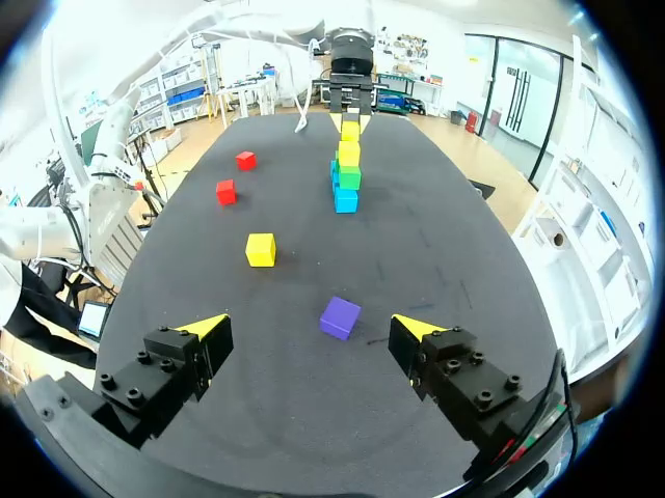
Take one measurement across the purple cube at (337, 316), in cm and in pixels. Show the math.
Actual size: about 3.1 cm
Endpoints: (324, 310), (354, 325)
Size in pixels = sqrt((354 - 324)^2 + (325 - 310)^2) = 34 px
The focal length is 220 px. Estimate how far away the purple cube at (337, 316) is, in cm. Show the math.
Depth = focal length * actual size / size in pixels = 220 * 3.1 / 34 = 20.1 cm
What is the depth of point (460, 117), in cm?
317.3
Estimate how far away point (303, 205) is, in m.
0.347
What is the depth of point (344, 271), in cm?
26.4
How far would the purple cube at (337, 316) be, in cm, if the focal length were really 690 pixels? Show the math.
Depth = focal length * actual size / size in pixels = 690 * 3.1 / 34 = 62.9 cm
